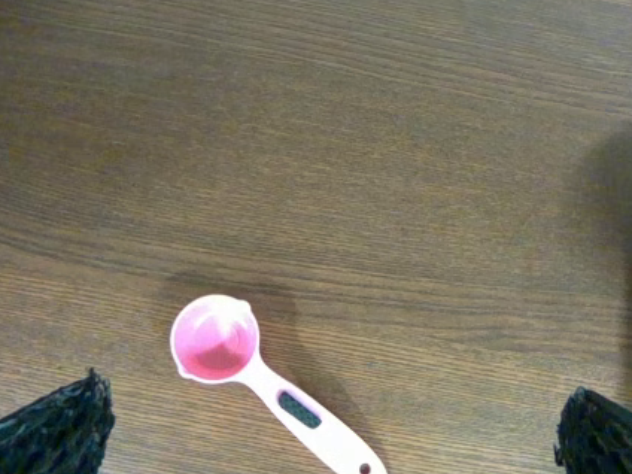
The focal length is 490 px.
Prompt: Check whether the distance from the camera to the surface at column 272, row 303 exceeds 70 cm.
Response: no

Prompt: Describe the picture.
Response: A pink and white scoop-like spoon lies on a brown wood-grain surface, with dark, crinkly gripper tips at the lower corners.

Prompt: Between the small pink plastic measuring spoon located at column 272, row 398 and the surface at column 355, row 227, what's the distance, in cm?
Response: 11.3 cm

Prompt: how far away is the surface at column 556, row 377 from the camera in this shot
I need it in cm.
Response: 27.3 cm

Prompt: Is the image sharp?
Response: The image is a bit soft and grainy, without fine detail.

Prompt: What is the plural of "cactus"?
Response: Cacti or cactuses

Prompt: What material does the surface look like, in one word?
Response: Wood

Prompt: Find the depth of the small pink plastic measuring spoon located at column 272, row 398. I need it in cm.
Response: 25.2 cm

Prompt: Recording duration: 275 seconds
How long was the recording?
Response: The recording was 275 seconds long.

